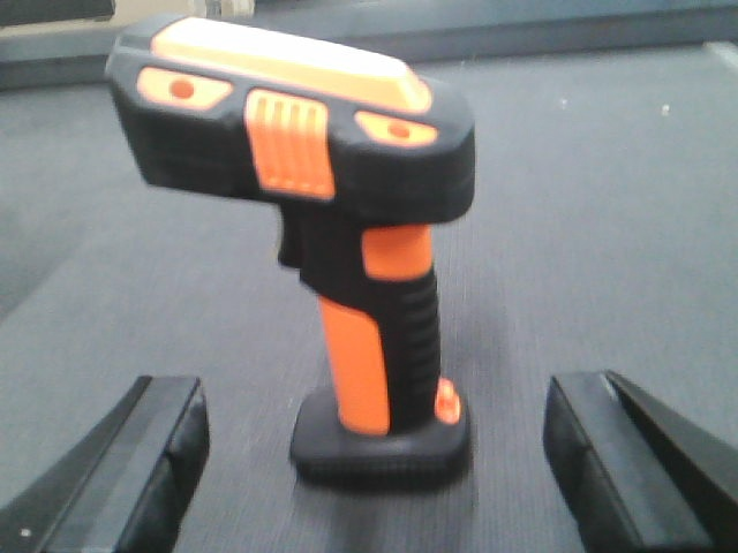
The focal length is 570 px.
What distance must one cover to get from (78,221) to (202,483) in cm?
31.5

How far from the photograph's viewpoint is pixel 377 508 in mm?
242

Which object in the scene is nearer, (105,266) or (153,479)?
(153,479)

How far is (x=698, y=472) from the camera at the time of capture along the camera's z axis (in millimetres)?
75

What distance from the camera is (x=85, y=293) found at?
397mm

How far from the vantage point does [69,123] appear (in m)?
0.710

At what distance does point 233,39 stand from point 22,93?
2.844ft

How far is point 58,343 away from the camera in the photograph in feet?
1.164

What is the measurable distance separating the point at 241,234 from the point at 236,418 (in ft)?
0.607

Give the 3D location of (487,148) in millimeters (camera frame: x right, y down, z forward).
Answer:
(109, -103, 527)

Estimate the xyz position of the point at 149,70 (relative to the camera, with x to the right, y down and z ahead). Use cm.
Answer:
(-5.6, -4.8, 14.7)

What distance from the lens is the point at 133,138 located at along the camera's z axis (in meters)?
0.148

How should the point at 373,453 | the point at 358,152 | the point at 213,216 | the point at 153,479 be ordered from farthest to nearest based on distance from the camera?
the point at 213,216 → the point at 373,453 → the point at 358,152 → the point at 153,479

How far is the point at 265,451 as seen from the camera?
272 millimetres

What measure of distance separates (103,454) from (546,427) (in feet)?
0.245

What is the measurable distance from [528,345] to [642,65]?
1.634ft

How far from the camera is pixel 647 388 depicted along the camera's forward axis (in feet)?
0.912

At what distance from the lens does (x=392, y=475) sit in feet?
0.804

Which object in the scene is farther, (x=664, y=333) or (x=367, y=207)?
(x=664, y=333)

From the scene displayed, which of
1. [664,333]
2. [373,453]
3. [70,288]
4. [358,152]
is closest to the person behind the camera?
[358,152]

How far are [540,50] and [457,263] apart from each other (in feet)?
1.534

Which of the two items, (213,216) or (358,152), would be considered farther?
(213,216)

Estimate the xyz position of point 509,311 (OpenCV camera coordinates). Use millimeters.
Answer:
(82, 31, 336)
